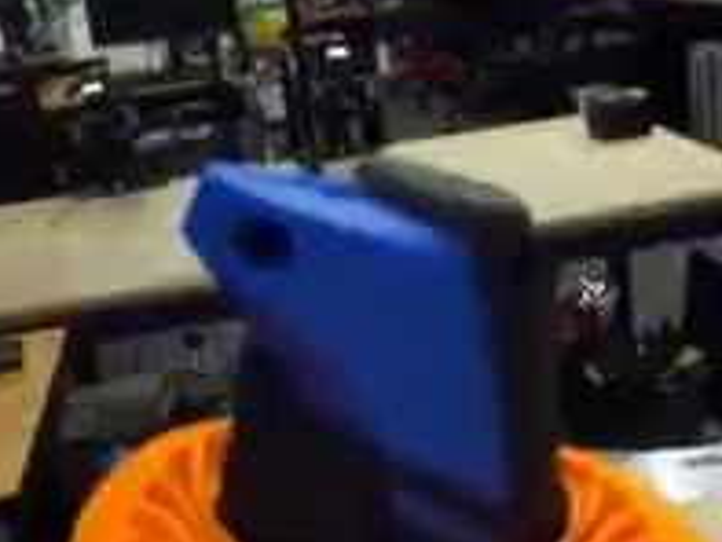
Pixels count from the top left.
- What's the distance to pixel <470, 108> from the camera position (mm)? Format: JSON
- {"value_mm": 5768}
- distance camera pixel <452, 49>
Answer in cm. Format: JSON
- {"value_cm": 600.4}
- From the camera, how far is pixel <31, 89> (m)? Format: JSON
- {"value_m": 4.724}
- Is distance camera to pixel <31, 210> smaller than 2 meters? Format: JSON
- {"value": false}
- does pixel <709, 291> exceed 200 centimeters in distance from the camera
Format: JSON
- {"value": true}
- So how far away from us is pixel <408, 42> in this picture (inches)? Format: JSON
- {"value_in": 235.8}
